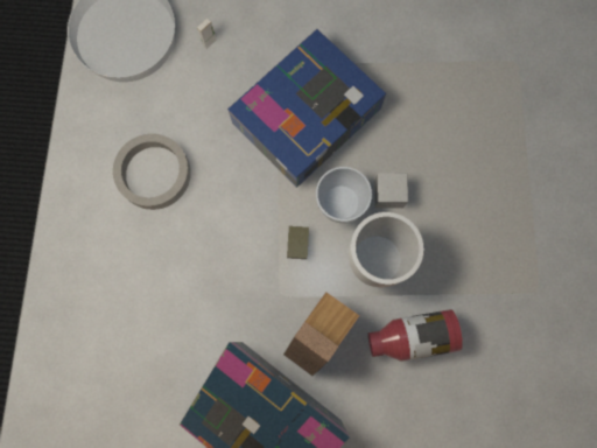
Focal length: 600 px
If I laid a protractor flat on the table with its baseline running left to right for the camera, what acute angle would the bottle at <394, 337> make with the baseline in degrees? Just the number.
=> 10
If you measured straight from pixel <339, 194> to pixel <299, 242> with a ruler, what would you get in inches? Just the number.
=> 3.4
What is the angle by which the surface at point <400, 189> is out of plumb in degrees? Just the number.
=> 90
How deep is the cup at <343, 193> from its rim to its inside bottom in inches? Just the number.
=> 1.9
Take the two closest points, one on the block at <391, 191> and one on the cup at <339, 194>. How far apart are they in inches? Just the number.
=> 0.4
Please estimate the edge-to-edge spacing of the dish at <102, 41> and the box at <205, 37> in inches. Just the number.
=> 1.4
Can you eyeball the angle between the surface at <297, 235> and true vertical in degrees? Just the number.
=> 90
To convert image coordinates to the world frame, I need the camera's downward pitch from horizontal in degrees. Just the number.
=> 79
